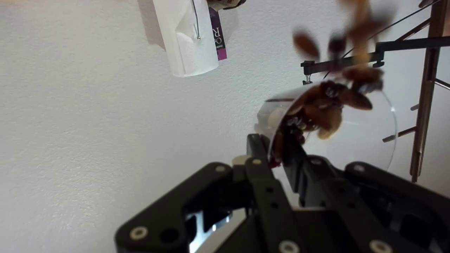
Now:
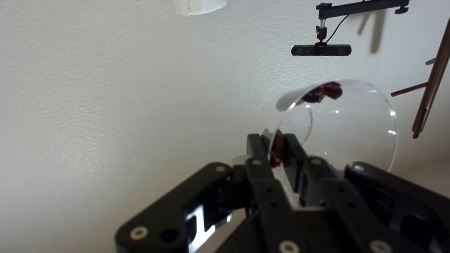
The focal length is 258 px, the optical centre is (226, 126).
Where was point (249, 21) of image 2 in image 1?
[240, 79]
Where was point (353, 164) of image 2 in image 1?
on the gripper
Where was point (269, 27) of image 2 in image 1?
[259, 82]
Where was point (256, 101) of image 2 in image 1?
hidden
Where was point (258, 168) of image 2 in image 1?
on the gripper
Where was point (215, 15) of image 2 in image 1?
[208, 75]
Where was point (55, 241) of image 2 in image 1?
out of view
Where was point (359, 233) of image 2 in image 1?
on the gripper
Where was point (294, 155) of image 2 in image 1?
on the gripper
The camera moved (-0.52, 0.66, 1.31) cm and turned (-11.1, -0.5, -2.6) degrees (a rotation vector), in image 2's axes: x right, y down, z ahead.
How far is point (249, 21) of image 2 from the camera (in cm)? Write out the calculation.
Match in image 1: (240, 79)
Lens distortion: small
Corrected for the turn = (240, 79) rotated by (11.1, 0.5, 2.6) degrees = (247, 26)
Shift in y = 26 - 21 = 5 px, too small to triangulate
Estimated depth ≈ 90.1 cm
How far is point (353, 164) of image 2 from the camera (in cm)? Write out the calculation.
Match in image 1: it moves with the camera, so can't triangulate
Estimated depth ≈ 12.6 cm
